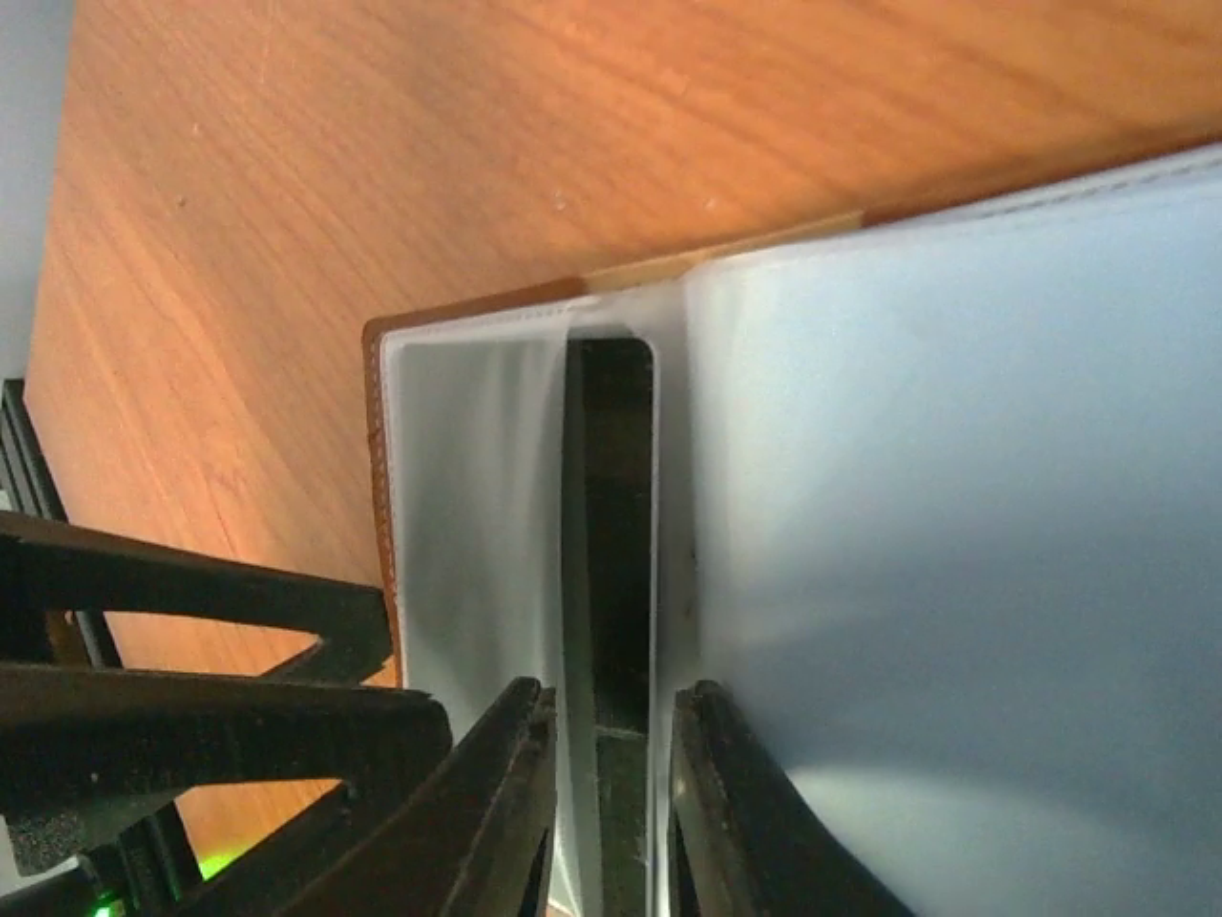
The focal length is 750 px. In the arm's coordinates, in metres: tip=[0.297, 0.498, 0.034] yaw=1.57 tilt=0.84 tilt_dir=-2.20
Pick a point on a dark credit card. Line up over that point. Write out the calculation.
Dark credit card: at (615, 535)
Where the gripper would land: (655, 695)
Error right in the picture ~ -0.005 m
Error up in the picture ~ 0.022 m
Picture right, in the arm's axes = (cos(yaw), sin(yaw)) = (cos(1.57), sin(1.57)) = (0.001, 1.000)
Picture up, in the arm's axes = (-sin(yaw), cos(yaw)) = (-1.000, 0.001)
Move = error right * picture right + error up * picture up = -0.005 * (0.001, 1.000) + 0.022 * (-1.000, 0.001) = (-0.022, -0.005) m
Target = tip + move = (0.297, 0.498) + (-0.022, -0.005) = (0.275, 0.493) m
Distance to move = sqrt((-0.022)**2 + (-0.005)**2) = 0.023 m
Lined up before the move (within 0.02 m)? 0.023 >= 0.02, so no
